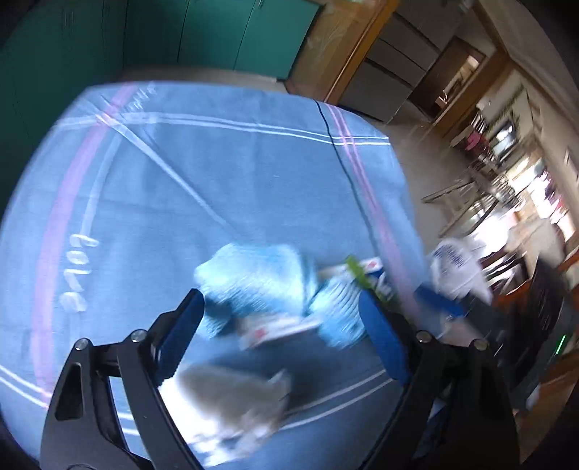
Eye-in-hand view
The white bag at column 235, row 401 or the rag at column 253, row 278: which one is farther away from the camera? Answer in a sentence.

Of the white bag at column 235, row 401 and the rag at column 253, row 278, the one with the larger depth is the rag.

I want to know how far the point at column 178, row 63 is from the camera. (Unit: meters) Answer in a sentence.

The point at column 178, row 63 has a depth from the camera of 1.105 meters.

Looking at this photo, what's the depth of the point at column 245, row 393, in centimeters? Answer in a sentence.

Measured from the camera, the point at column 245, row 393 is 9.5 centimeters away.

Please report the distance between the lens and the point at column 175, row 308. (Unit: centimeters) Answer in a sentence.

In camera coordinates, the point at column 175, row 308 has a depth of 13.8 centimeters.

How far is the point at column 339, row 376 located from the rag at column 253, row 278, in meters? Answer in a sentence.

Between the point at column 339, row 376 and the rag at column 253, row 278, the distance is 0.111 meters.

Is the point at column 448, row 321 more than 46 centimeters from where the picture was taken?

No

